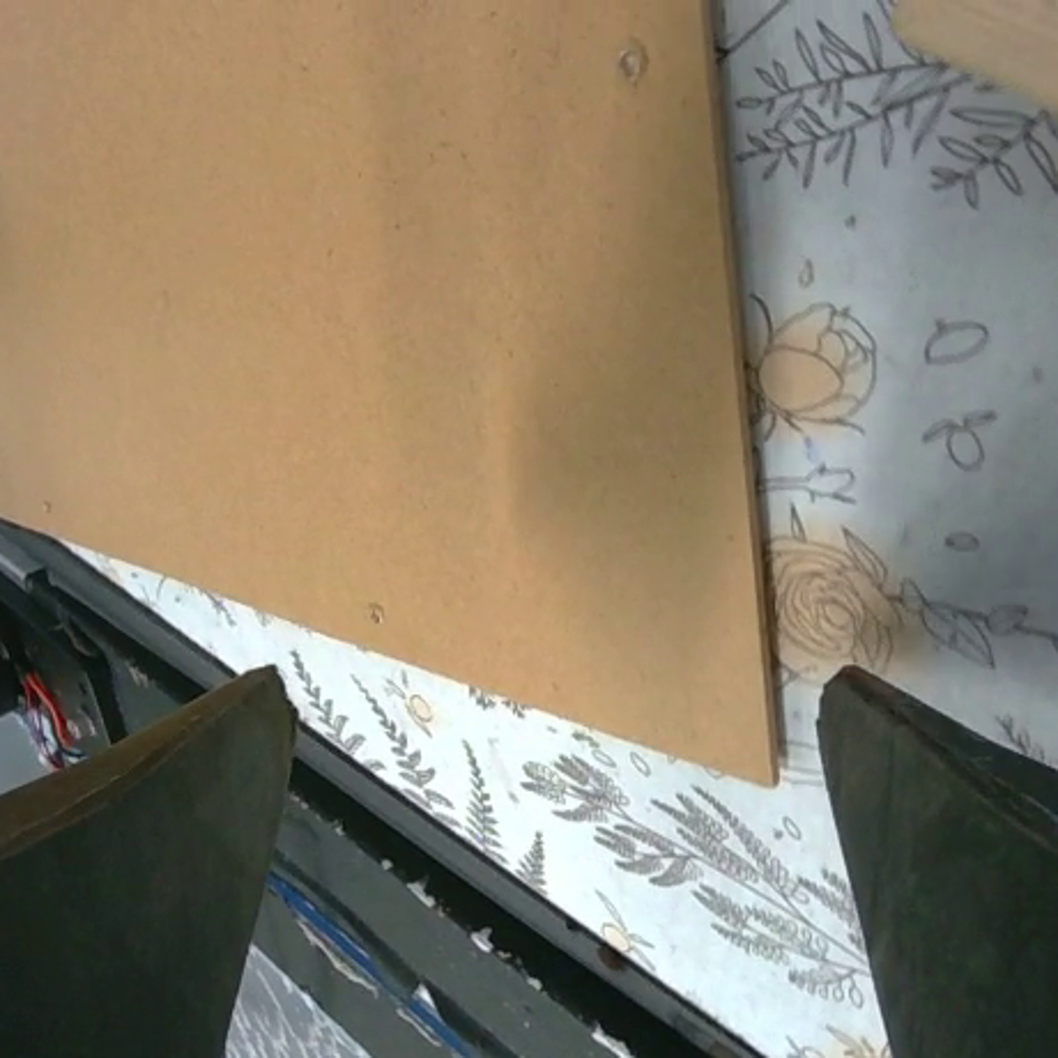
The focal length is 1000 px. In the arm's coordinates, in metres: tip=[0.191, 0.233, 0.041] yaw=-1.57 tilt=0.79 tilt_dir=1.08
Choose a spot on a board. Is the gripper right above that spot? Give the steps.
Board: pixel (309, 242)
Spot straight below the gripper: (694, 589)
Error right in the image: about -0.095 m
Error up in the image: about 0.046 m
Image right, in the arm's axes = (cos(yaw), sin(yaw)) = (cos(-1.57), sin(-1.57)) = (0.001, -1.000)
Image up, in the arm's axes = (-sin(yaw), cos(yaw)) = (1.000, 0.001)
Move = error right * image right + error up * image up = -0.095 * (0.001, -1.000) + 0.046 * (1.000, 0.001) = (0.046, 0.095) m
New position = tip + move = (0.191, 0.233) + (0.046, 0.095) = (0.237, 0.328) m
Length of the move = sqrt(0.046^2 + 0.095^2) = 0.106 m
Lined up (within 0.02 m)? 0.106 >= 0.02, so no
